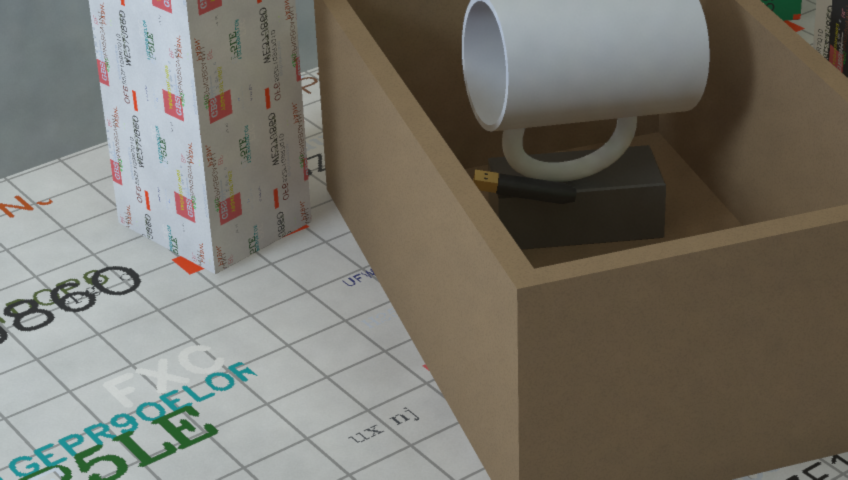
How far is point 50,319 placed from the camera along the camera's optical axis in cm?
96.7

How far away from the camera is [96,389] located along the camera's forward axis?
916 mm

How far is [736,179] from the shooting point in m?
1.010

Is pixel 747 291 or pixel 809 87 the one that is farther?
pixel 809 87

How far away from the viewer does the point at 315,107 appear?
114.6 cm

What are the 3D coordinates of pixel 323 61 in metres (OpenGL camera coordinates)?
(-0.051, 0.091, -1.012)

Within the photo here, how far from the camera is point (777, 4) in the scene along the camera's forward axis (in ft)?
3.987

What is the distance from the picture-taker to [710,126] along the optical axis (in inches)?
40.53

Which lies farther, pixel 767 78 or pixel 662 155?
pixel 662 155

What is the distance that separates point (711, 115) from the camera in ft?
3.365

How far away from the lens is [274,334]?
0.950 m

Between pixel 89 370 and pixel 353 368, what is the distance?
0.408ft

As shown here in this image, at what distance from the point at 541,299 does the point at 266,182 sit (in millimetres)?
272

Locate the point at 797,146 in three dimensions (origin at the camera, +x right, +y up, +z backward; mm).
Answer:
(176, 44, -935)

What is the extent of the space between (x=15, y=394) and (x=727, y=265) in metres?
0.341

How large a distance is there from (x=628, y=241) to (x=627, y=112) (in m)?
0.081

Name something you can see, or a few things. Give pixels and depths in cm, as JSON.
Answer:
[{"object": "plug", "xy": [524, 187], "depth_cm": 97.5}, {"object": "mug", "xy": [580, 70], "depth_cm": 92.4}]
